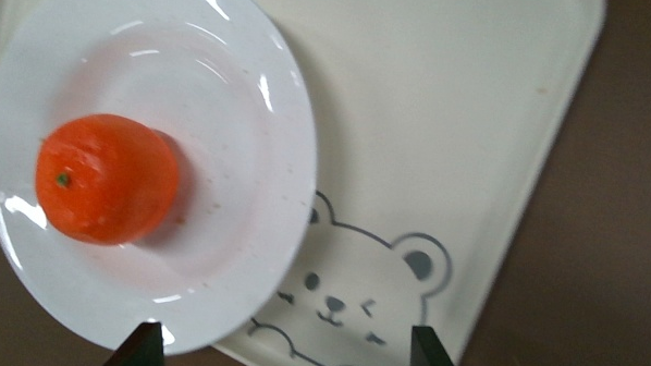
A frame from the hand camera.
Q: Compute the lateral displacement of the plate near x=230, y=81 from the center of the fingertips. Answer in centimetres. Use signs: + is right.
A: -4.0
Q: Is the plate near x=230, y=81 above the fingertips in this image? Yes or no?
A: yes
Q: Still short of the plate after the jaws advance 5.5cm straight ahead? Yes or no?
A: yes
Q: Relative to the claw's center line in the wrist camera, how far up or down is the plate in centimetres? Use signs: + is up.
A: 10.8
